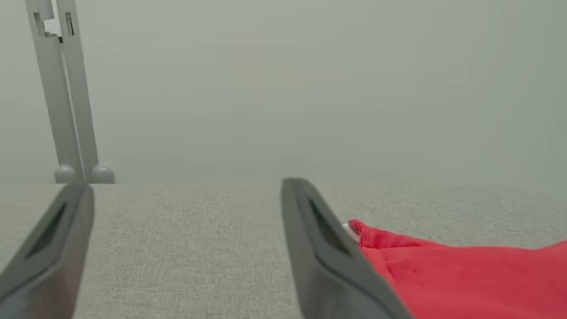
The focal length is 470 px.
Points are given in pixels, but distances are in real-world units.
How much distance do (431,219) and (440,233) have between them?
0.83 inches

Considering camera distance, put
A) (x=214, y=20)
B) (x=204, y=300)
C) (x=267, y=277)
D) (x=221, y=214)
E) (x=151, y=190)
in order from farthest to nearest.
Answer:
(x=214, y=20)
(x=151, y=190)
(x=221, y=214)
(x=267, y=277)
(x=204, y=300)

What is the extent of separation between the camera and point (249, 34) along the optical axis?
727 millimetres

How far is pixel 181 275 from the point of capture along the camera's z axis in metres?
0.346

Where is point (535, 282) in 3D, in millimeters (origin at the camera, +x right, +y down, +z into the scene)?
(150, 75, 329)

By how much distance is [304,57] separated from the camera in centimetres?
75.2

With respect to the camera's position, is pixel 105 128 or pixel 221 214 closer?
pixel 221 214

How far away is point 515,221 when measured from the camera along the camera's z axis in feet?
1.534

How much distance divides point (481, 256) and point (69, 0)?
637mm

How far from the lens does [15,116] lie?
74.2 centimetres

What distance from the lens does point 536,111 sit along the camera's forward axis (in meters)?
0.829

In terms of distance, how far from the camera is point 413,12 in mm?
743

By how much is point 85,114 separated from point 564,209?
0.650m

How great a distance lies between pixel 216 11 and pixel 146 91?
6.70 inches

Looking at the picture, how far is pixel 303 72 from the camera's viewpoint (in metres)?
0.762

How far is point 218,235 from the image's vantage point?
40.1cm

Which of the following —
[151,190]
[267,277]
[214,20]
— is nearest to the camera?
[267,277]

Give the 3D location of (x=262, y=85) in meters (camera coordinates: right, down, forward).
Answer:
(-0.034, -0.118, 0.764)

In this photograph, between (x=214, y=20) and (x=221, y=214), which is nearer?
(x=221, y=214)

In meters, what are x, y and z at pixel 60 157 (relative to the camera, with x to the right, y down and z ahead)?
(-0.395, -0.003, 0.786)

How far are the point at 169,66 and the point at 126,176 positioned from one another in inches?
8.60

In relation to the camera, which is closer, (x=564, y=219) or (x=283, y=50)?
(x=564, y=219)
